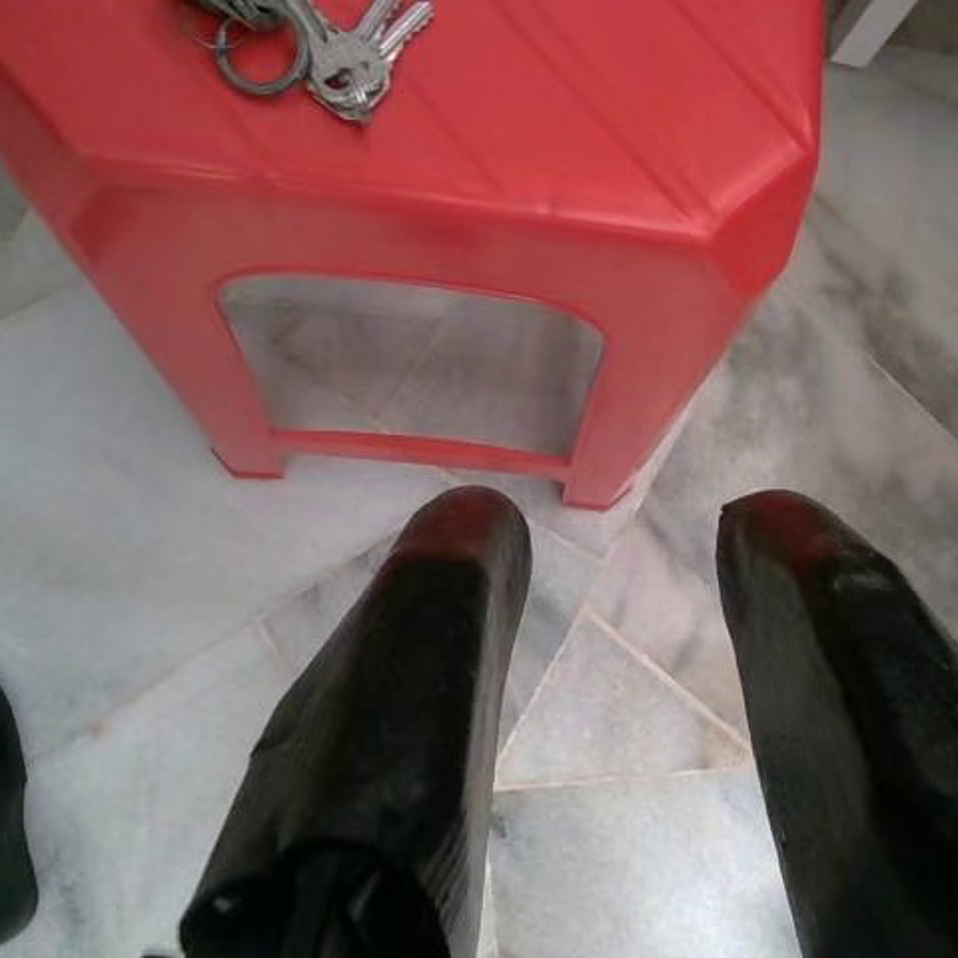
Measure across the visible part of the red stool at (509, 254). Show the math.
True size: about 24.9 cm
Edges: (72, 254), (787, 254)
Size in pixels = 787 - 72 = 715 px
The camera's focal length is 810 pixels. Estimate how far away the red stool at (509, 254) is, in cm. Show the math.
Distance from the camera = focal length * true size / size in pixels = 810 * 24.9 / 715 = 28.2 cm
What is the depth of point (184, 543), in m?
0.642
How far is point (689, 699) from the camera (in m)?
0.685
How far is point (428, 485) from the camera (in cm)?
67.9
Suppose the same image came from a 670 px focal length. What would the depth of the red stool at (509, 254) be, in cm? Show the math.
Distance from the camera = focal length * true size / size in pixels = 670 * 24.9 / 715 = 23.3 cm
